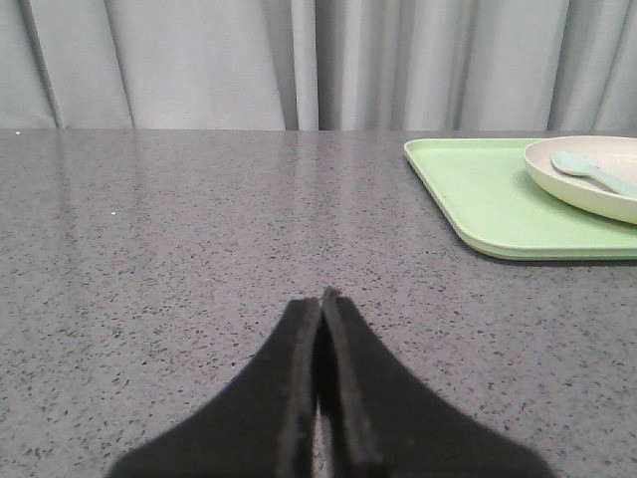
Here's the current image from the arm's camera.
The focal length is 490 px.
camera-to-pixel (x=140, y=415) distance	201 millimetres
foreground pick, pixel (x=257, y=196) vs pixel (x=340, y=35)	pixel (x=257, y=196)
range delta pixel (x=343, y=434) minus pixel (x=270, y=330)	-179 millimetres
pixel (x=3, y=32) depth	576 millimetres
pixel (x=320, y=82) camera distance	643 millimetres
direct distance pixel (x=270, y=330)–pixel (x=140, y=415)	73 millimetres
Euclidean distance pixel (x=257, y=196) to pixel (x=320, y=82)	277 millimetres
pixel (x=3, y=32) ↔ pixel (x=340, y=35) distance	400 millimetres
